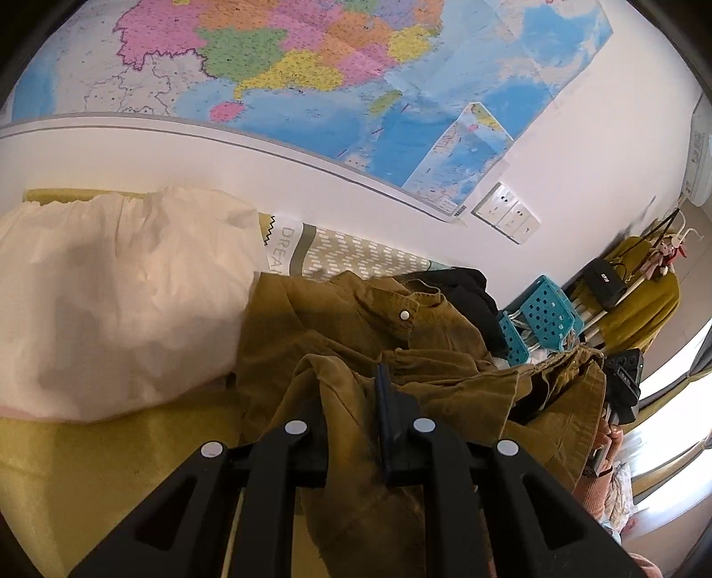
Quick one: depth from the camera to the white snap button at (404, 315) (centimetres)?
It's 36.2cm away.
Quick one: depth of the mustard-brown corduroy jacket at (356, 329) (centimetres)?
It's 33.1cm away.
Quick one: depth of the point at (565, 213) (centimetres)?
It's 56.1cm away.
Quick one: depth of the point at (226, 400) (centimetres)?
It's 22.5cm away.
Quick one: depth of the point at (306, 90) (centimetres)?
It's 24.3cm away.
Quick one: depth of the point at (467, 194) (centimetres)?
It's 44.4cm away.
